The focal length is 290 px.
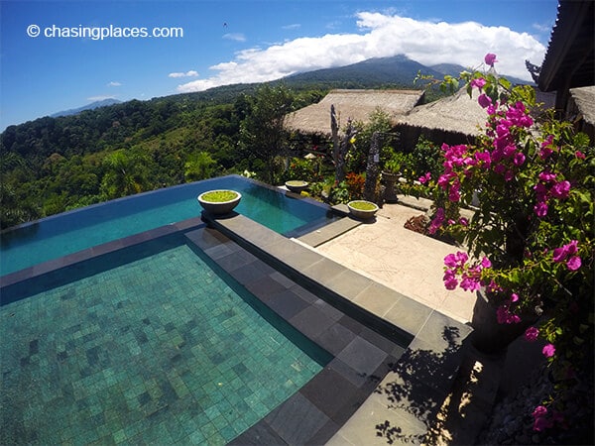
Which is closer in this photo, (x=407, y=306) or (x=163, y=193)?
(x=407, y=306)

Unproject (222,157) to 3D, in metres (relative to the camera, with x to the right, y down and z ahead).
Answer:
(-9.03, -7.96, 34.47)

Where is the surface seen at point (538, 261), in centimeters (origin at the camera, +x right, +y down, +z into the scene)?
(178, 28, 211)

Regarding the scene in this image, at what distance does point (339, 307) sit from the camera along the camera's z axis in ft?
15.9

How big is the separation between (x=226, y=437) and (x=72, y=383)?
91.6 inches

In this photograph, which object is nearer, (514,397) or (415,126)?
(514,397)

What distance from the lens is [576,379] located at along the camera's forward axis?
1.88 m

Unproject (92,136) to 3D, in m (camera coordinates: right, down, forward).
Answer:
(-43.88, -18.59, 61.22)

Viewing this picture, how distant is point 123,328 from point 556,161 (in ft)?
19.4

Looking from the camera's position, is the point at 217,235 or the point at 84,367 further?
the point at 217,235

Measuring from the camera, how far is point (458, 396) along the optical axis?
316cm

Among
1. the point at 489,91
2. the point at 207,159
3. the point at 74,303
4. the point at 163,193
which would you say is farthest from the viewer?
the point at 207,159

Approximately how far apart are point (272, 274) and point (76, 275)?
4.14 metres

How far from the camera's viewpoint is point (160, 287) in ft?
18.4

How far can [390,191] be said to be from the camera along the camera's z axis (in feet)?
32.3

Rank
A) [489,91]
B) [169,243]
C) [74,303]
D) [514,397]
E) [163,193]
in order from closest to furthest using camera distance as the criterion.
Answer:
[489,91]
[514,397]
[74,303]
[169,243]
[163,193]

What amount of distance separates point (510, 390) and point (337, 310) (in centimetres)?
239

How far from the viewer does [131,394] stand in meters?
3.64

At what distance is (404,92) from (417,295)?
1549 cm

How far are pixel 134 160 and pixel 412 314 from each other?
1432 centimetres

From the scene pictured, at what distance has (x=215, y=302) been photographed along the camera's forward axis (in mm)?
5207

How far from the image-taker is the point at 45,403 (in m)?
3.59

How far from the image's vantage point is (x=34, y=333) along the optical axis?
4633 millimetres
